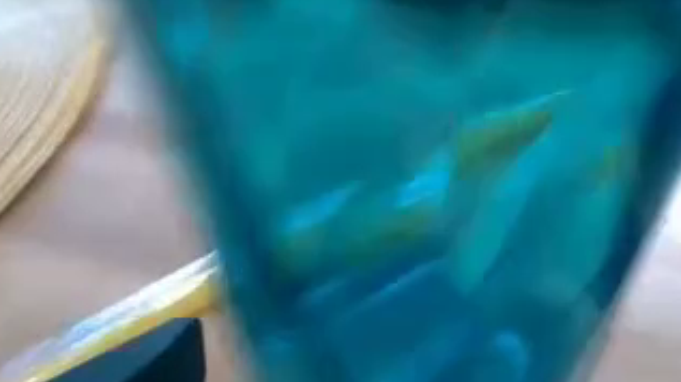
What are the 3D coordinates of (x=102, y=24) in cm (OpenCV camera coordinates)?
(-9.2, -6.4, 28.1)

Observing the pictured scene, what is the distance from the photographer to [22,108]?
0.234 meters

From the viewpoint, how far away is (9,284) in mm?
174

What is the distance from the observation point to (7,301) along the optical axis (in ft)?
0.556

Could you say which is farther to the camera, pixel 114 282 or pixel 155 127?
pixel 155 127

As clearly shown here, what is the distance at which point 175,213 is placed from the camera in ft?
0.624

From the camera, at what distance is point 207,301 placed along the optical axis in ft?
0.530

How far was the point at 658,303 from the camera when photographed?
154mm

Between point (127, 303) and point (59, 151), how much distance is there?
0.073 metres

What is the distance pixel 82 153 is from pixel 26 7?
115 millimetres

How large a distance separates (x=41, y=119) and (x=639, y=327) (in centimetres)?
18.7

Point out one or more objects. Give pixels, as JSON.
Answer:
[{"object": "blue tumbler", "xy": [445, 140]}]

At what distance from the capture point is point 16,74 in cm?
25.2

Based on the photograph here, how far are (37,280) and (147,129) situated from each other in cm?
6.5

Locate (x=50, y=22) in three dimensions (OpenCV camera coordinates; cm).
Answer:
(-11.3, -6.6, 28.5)

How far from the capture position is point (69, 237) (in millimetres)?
186
